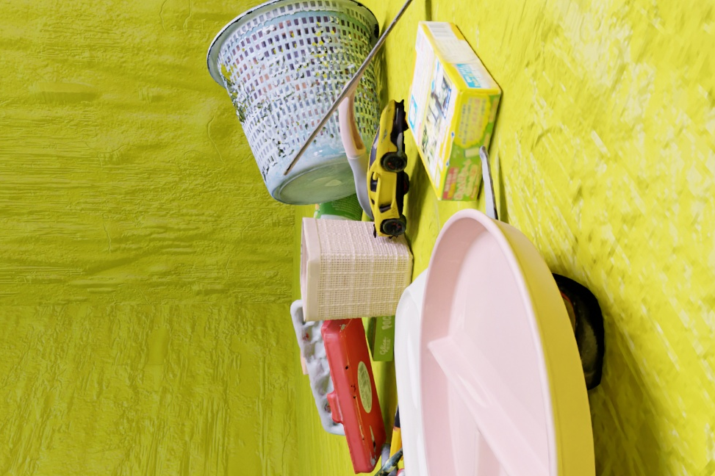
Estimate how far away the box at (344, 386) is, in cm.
81.2
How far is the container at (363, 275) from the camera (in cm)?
72.8
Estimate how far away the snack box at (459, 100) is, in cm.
51.2
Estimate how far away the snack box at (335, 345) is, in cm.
105.7
